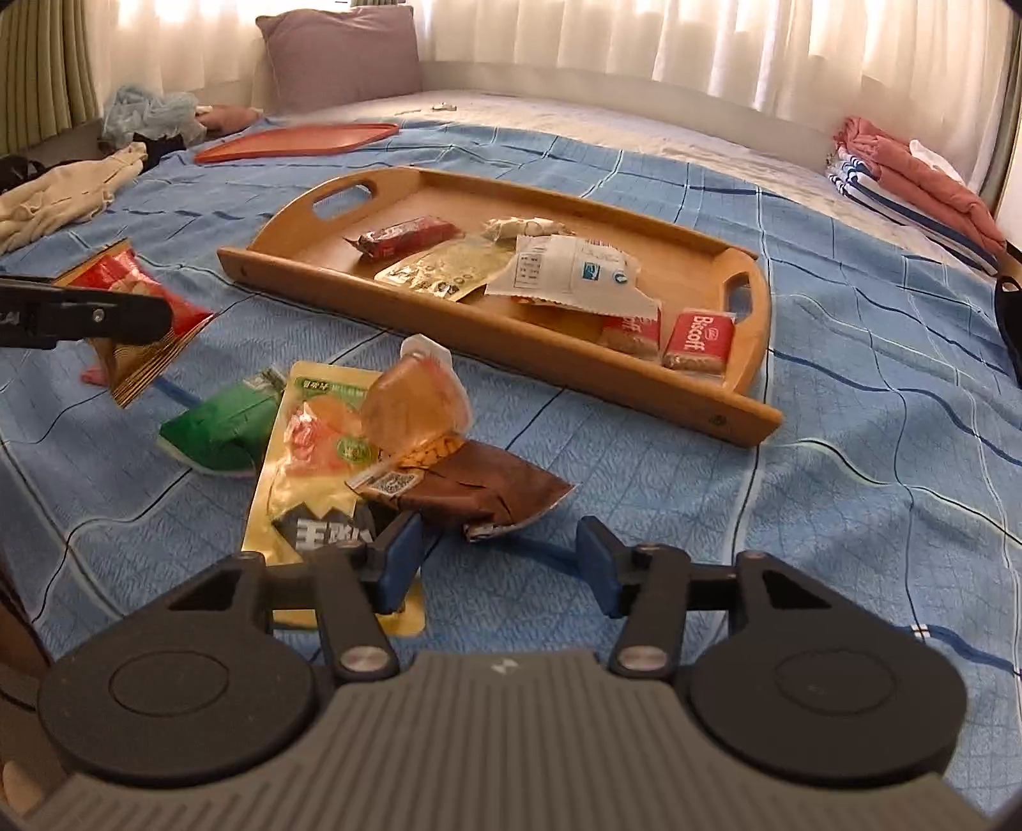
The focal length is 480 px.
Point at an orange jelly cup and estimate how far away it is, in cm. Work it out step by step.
Position in the image: (415, 403)
Opposite edges: (359, 412), (457, 378)
Size in pixels = √((457 - 359)² + (412 - 378)²) = 104 px
Physical size ≈ 4.3 cm
Distance from the camera = focal length × physical size / size in pixels = 480 × 4.3 / 104 = 19.8 cm
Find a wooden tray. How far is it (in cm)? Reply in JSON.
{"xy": [485, 333], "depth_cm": 24.3}
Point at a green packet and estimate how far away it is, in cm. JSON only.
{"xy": [223, 425], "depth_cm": 17.3}
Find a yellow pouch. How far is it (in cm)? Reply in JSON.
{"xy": [306, 461], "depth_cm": 17.1}
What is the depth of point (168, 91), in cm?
81.4
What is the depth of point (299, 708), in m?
0.044
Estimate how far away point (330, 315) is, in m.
0.275
